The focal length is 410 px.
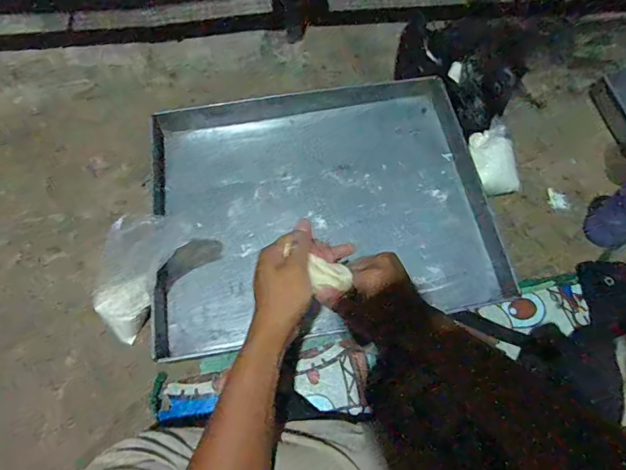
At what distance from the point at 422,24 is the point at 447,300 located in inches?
20.45

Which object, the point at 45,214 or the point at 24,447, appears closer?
the point at 24,447

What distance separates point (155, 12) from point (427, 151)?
2.196ft

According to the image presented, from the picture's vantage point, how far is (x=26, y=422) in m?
0.545

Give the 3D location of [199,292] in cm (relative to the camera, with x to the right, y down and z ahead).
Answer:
(-17.3, 8.8, 62.4)

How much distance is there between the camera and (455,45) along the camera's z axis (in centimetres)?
76.2

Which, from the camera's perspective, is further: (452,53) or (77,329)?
(452,53)

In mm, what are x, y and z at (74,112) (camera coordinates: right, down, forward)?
(-451, -232, 776)

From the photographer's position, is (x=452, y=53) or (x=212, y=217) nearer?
(x=212, y=217)

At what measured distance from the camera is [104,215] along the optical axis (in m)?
0.691

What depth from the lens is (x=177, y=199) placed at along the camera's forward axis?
68.7 cm

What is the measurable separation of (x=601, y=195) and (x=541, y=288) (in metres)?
0.217

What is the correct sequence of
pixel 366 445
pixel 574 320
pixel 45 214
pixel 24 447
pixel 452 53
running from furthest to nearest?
pixel 452 53 > pixel 45 214 > pixel 574 320 > pixel 24 447 > pixel 366 445

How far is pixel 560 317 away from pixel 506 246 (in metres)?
0.130

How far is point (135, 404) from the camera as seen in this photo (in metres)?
0.606

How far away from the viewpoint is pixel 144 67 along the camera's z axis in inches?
32.81

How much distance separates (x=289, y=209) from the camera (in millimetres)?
680

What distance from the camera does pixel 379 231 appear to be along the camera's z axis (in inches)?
26.34

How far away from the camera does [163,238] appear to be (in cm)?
64.5

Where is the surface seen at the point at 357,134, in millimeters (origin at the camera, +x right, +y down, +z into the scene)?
(83, -185, 748)

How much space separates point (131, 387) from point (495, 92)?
2.564 feet

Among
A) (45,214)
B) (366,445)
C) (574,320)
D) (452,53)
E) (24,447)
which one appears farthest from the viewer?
(452,53)

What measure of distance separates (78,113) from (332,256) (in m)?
0.619
